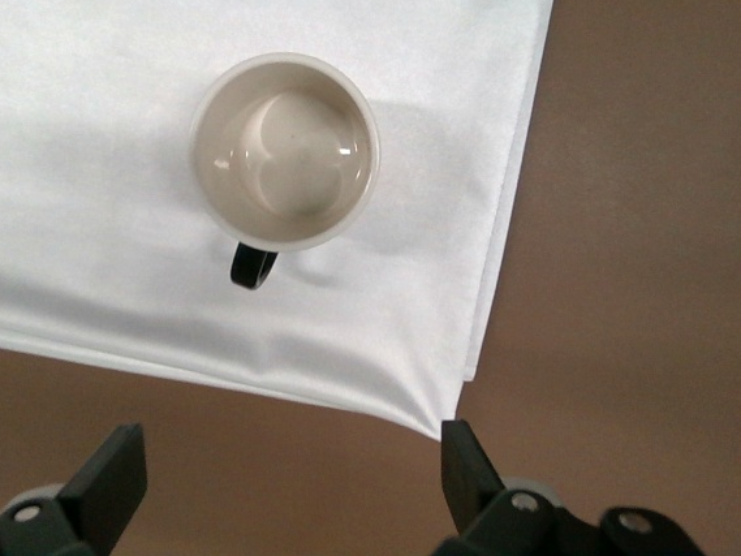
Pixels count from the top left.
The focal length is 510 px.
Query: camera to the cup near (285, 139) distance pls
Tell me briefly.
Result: Its depth is about 325 mm.
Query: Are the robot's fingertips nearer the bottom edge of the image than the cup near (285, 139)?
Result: Yes.
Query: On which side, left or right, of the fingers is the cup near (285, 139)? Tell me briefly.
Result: For the cup near (285, 139), it's left.
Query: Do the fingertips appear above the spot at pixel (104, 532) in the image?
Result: Yes.
